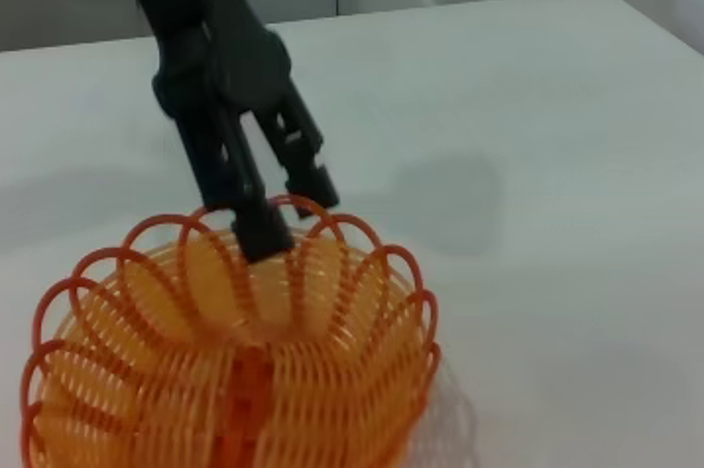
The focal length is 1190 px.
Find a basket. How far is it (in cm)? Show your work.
Pixel: (219, 400)
Opposite edges: (21, 426), (439, 360)
Size in pixels = sqrt((439 - 21)^2 + (426 - 360)^2) = 423 px
Real size ≈ 15.0 cm
Depth = focal length * real size / size in pixels = 1190 * 15.0 / 423 = 42.2 cm
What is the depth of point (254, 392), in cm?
44.9
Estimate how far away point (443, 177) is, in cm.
63.8
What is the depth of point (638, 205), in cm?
61.6
